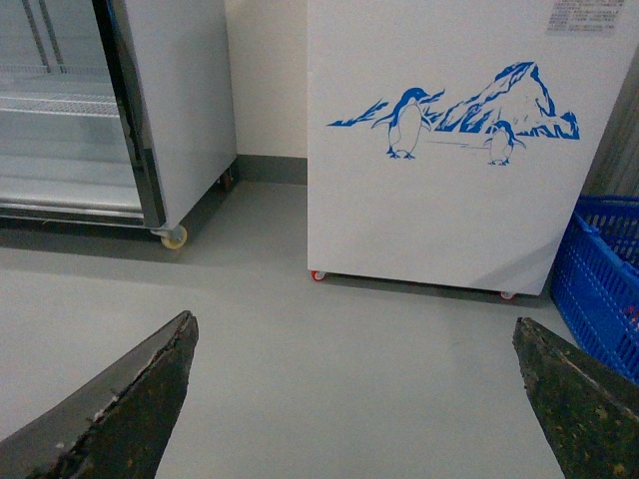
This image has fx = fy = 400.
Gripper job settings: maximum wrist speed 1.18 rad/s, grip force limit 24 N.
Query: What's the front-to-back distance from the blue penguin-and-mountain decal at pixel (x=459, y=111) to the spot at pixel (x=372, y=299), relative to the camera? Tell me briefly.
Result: Close to 27.0 centimeters.
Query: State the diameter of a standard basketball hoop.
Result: A standard basketball hoop is 18 inches (about 46 cm) in diameter.
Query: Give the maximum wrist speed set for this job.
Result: The maximum wrist speed is 1.18 rad/s.
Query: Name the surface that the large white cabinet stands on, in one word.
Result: floor
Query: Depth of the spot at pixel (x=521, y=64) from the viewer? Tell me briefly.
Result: About 59.5 centimeters.
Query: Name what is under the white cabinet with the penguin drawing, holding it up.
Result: small red wheels
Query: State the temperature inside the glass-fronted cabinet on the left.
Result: can't tell from the photo
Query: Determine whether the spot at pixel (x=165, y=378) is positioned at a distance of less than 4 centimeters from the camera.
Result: No.
